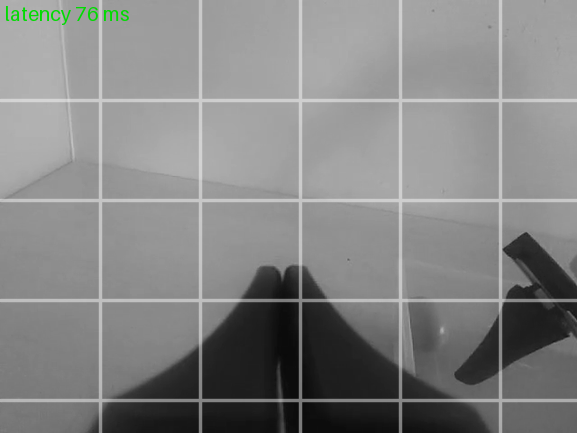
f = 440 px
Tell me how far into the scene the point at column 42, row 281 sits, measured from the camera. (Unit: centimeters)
46.0
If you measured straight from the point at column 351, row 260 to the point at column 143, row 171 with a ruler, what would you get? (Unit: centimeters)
39.7
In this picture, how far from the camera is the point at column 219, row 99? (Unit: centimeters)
67.6
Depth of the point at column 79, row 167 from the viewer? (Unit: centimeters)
74.9
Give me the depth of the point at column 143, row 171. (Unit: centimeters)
75.3
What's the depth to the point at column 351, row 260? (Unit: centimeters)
55.9
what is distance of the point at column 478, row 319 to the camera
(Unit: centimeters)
44.6
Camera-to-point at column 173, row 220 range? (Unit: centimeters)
60.9
